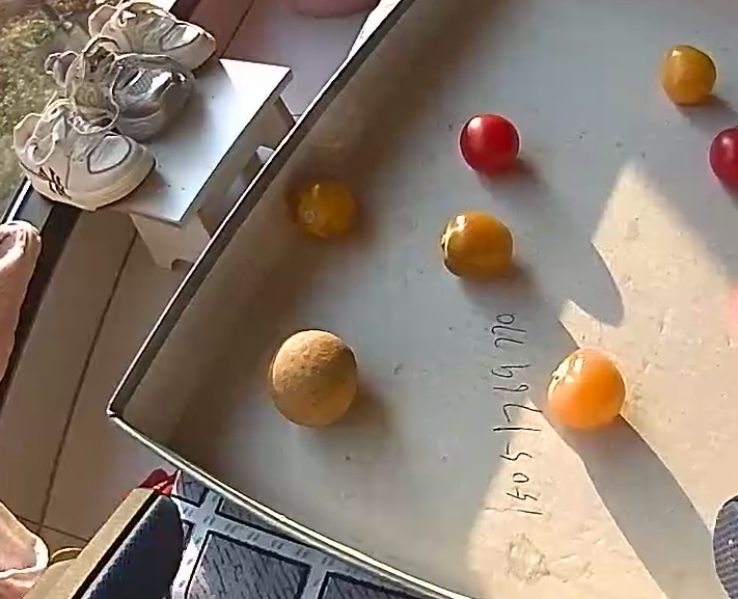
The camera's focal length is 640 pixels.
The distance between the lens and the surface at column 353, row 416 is 18.9 centimetres.
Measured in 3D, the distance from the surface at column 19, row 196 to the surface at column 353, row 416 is 86.2 centimetres.
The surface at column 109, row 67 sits 78.4 centimetres from the camera.
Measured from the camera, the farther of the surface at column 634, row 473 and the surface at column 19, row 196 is the surface at column 19, row 196.
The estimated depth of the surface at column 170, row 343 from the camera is 18.4 centimetres.
